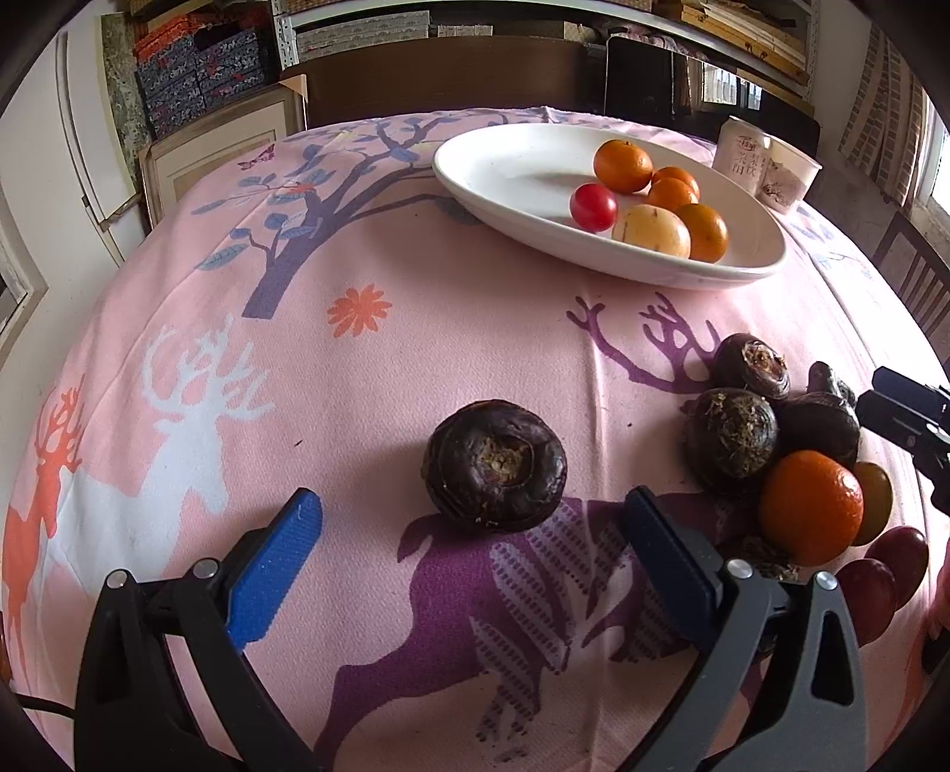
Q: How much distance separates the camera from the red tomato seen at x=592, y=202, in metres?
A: 0.175 m from the camera.
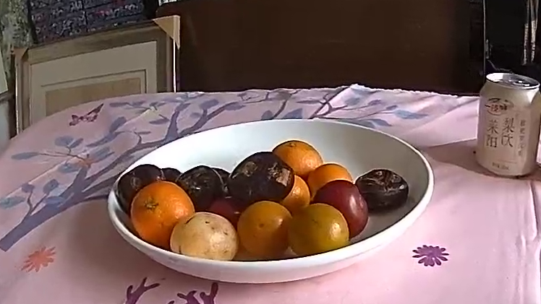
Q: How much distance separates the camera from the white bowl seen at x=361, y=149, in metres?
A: 0.411 m from the camera.
